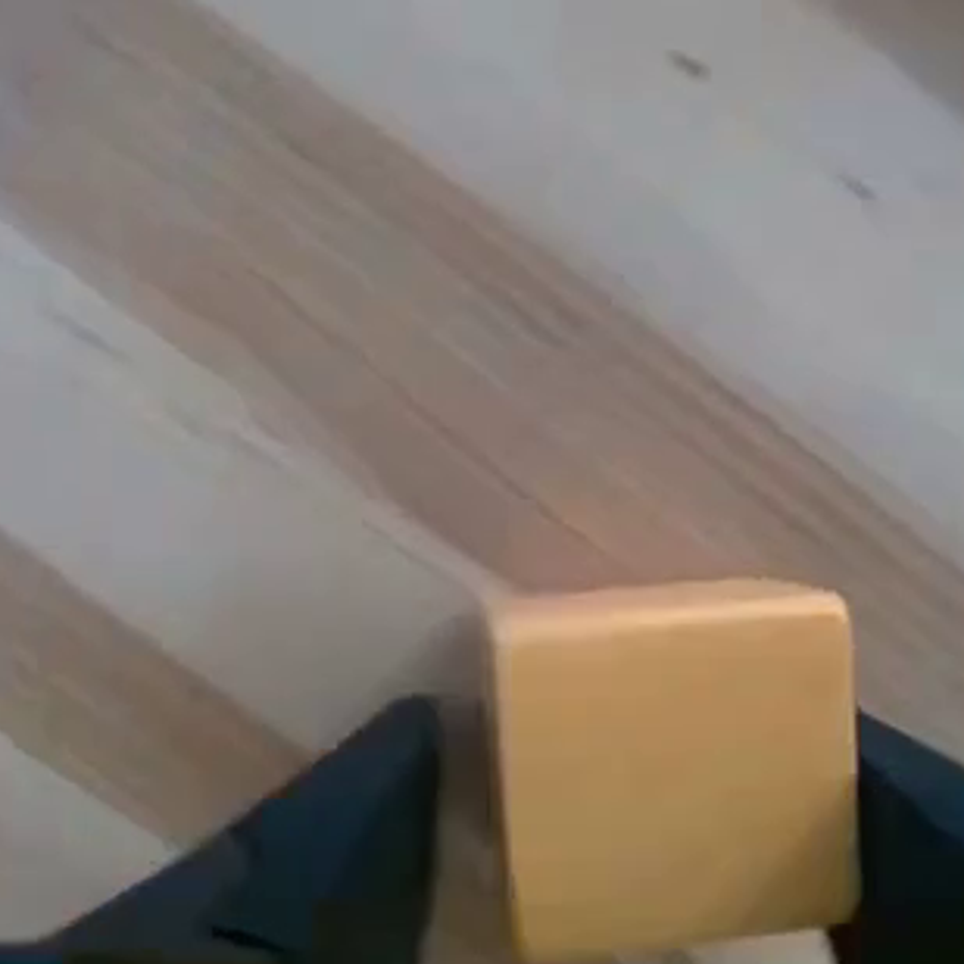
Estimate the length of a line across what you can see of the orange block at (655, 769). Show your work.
True size ≈ 3.0 cm
Opposite edges: (501, 784), (852, 750)
Size in the image = √((852 − 501)² + (784 − 750)²) = 353 px
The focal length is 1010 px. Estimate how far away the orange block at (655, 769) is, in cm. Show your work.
Depth = focal length × true size / size in the image = 1010 × 3.0 / 353 = 8.6 cm
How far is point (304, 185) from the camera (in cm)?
10.8
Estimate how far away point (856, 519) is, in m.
0.12
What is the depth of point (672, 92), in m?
0.11
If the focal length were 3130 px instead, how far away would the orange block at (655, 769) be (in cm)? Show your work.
Depth = focal length × true size / size in the image = 3130 × 3.0 / 353 = 26.6 cm
